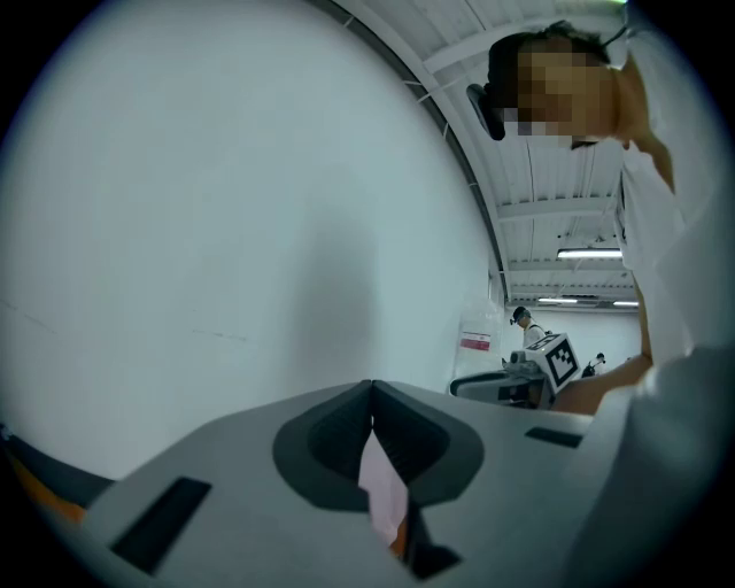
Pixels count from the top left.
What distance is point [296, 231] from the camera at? 0.360 metres
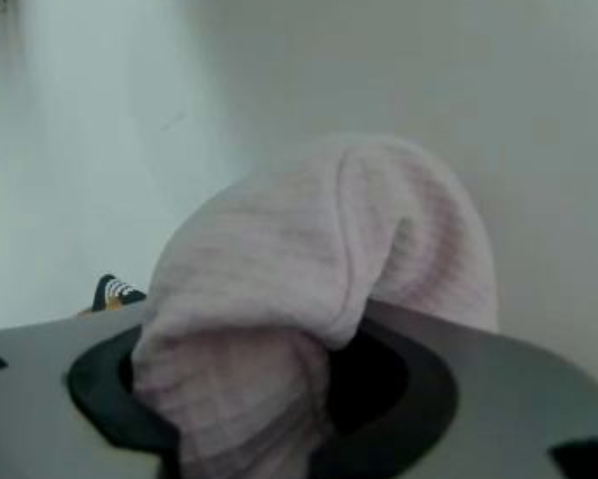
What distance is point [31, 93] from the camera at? 0.597 metres
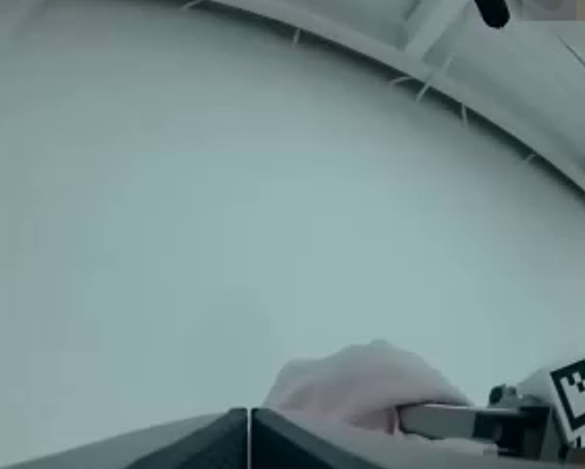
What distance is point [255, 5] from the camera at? 1.266 metres
